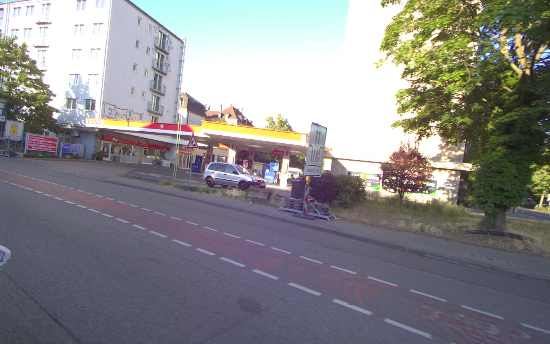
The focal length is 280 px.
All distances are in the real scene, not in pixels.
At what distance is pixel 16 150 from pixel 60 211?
29.0 m

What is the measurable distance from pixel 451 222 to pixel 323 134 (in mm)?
6725

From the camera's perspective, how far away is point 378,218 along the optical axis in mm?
11499

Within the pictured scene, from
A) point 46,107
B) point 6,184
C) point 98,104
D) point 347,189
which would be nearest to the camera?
point 6,184

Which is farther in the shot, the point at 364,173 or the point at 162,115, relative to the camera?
the point at 162,115

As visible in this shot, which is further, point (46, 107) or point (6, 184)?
point (46, 107)

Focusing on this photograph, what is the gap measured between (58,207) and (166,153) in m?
37.0

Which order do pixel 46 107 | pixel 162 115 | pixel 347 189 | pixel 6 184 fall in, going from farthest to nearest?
pixel 162 115, pixel 46 107, pixel 347 189, pixel 6 184

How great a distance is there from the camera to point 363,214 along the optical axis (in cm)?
1225

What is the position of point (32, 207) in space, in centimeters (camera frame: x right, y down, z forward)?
(-596, 65, 691)

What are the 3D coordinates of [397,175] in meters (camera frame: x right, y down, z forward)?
(6.81, -0.24, 15.95)

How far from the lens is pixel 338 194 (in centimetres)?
1422

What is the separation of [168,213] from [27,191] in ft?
15.2

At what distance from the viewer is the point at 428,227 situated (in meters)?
10.1

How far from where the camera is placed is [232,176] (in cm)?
1628

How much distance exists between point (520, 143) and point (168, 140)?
3946cm

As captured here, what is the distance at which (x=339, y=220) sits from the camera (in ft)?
35.7

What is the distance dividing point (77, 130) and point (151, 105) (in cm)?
937

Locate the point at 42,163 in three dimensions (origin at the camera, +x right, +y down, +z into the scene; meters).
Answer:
(-18.22, -1.18, 22.00)

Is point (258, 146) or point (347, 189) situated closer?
point (347, 189)

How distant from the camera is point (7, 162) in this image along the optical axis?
21.0 m

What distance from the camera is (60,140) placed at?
33567 mm

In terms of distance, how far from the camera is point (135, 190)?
45.9ft
